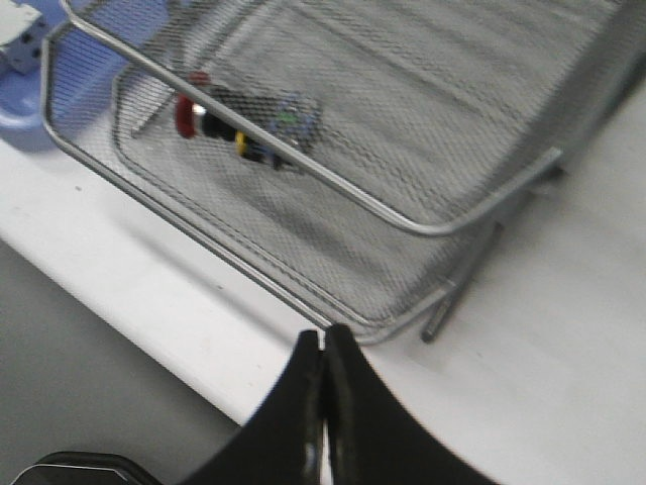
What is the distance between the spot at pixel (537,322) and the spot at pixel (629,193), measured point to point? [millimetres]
133mm
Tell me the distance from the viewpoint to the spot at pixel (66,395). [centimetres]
101.3cm
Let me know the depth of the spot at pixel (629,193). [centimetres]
38.6cm
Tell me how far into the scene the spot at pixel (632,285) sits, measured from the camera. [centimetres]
35.8cm
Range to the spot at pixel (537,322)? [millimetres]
346mm
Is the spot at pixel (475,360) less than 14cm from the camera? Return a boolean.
false
